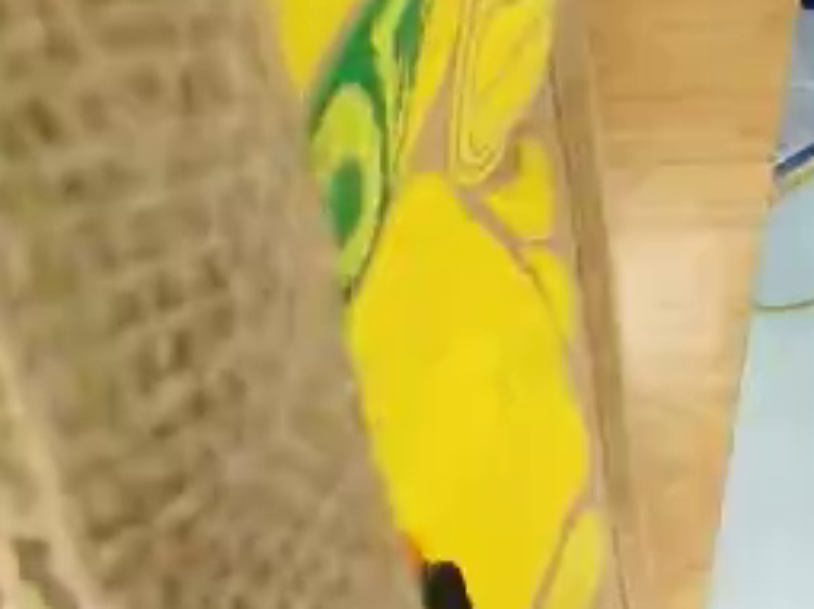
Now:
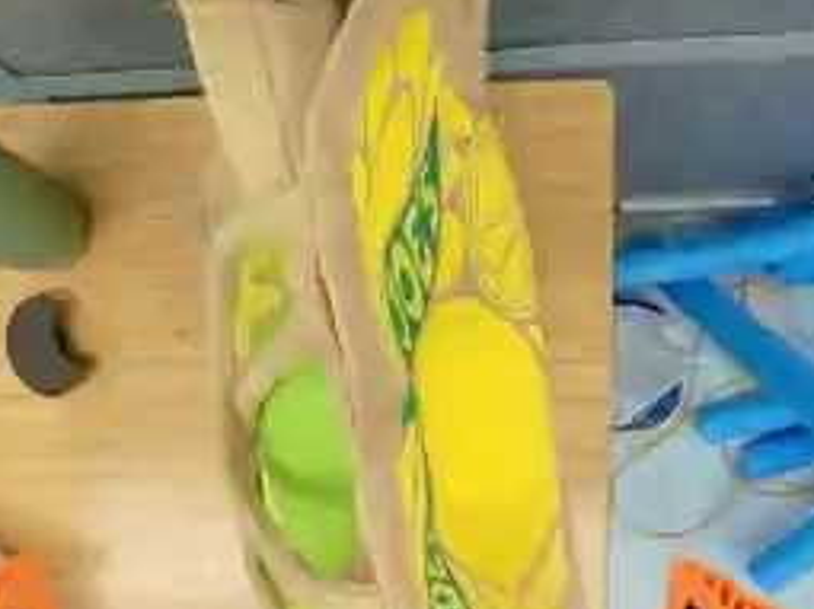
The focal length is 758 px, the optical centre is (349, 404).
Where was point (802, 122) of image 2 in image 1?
out of view
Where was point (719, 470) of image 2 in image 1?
out of view
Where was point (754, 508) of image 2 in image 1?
out of view
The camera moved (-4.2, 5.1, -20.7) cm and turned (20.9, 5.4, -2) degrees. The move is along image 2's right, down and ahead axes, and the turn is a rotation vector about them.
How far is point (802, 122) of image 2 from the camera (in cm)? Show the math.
In image 1: out of view, so can't triangulate
Depth by eye ~ 76.0 cm
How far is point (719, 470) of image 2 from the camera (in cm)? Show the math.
In image 1: out of view, so can't triangulate
Depth by eye ~ 122.5 cm
